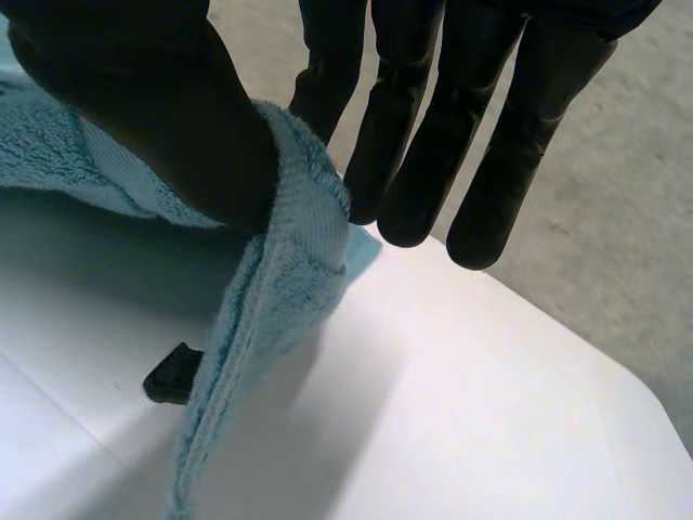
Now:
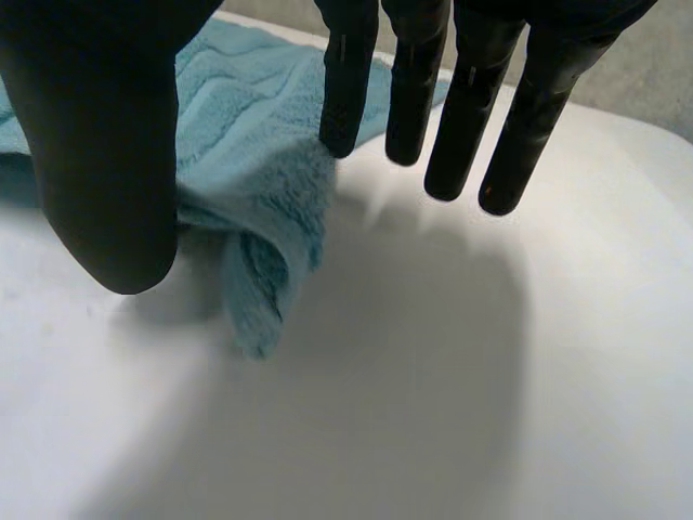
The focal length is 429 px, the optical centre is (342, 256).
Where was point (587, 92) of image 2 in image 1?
[586, 326]
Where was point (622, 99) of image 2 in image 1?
[615, 343]
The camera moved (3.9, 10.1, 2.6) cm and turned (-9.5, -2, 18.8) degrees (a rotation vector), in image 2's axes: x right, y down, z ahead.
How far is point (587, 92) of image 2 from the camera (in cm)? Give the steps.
Match in image 1: (586, 326)
Lens distortion: small
Corrected for the turn = (586, 326) rotated by (9.5, 2, -18.8) degrees = (605, 170)
Shift in y = 170 - 92 = 78 px
Pixels from centre = 170 - 256 = -86 px
Depth = (focal length · move down - pixels from centre · move ahead) / shift = (429 · 10.1 - (-86) · 2.6) / 78 = (4332.9 - (-223.6)) / 78 = 4556.5 / 78 = 58.4 cm
